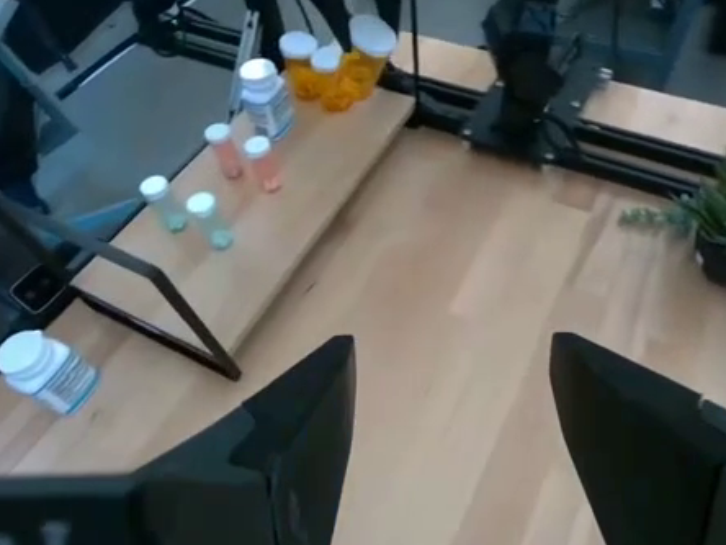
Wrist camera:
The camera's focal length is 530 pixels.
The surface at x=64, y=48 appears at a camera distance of 2.4 m.
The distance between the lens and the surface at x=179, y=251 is 0.6 m.
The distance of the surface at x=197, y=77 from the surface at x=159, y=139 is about 0.4 m.
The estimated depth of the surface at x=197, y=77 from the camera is 2.3 m.
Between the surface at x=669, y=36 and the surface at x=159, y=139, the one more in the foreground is the surface at x=669, y=36.
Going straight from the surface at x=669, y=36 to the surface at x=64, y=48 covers 2.4 m.
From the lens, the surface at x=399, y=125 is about 0.6 m away.
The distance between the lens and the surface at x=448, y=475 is 0.4 m.
